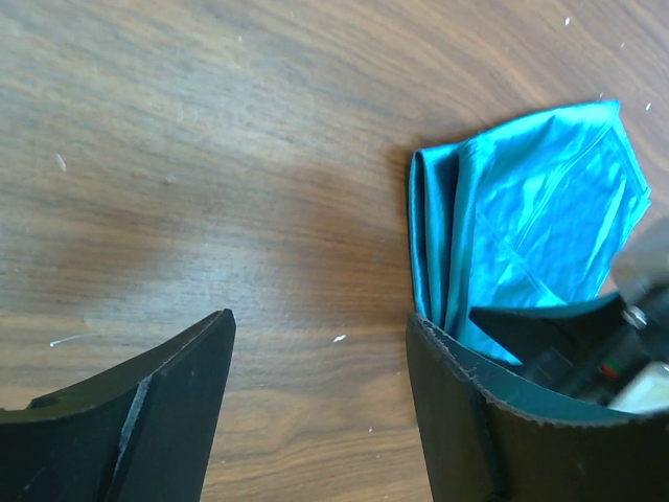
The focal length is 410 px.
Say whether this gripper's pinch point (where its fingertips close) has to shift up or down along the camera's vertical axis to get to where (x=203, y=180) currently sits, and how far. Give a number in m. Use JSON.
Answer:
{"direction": "up", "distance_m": 0.059}

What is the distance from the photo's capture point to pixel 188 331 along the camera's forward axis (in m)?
0.12

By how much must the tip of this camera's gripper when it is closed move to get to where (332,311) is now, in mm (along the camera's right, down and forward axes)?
(3, 11, 103)

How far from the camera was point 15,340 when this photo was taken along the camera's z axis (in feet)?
0.55

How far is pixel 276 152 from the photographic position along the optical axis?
206 millimetres

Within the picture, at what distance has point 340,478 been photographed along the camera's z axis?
11.68 inches

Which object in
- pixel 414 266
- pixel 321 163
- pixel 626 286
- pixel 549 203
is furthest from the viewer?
pixel 549 203

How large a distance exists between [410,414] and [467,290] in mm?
112

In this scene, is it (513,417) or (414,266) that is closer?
(513,417)

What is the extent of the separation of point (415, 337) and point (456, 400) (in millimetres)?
42

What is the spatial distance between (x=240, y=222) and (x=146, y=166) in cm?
5.0

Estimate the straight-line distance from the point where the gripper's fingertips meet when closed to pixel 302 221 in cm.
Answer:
8.8

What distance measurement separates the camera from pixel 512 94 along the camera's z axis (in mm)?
287

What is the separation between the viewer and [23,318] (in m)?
0.17

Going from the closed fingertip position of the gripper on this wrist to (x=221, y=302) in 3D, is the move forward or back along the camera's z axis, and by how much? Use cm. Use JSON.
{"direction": "forward", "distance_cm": 6.3}

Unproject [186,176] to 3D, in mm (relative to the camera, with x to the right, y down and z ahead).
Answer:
(-71, -36, 186)

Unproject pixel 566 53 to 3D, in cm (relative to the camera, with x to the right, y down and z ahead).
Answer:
(17.1, -15.3, 30.7)

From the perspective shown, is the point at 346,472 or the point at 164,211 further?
the point at 346,472

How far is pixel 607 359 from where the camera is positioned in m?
0.16

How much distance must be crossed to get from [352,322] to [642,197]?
35.9 cm

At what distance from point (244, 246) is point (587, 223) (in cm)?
33.3

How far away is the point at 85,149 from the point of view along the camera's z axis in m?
0.16

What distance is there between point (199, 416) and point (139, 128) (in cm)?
12.3

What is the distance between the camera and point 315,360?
25.4cm

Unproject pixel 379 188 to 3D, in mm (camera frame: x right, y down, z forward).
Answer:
(23, -40, 246)

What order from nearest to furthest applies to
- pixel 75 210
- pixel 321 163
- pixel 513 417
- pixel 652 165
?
1. pixel 513 417
2. pixel 75 210
3. pixel 321 163
4. pixel 652 165

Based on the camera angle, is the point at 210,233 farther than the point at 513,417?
Yes
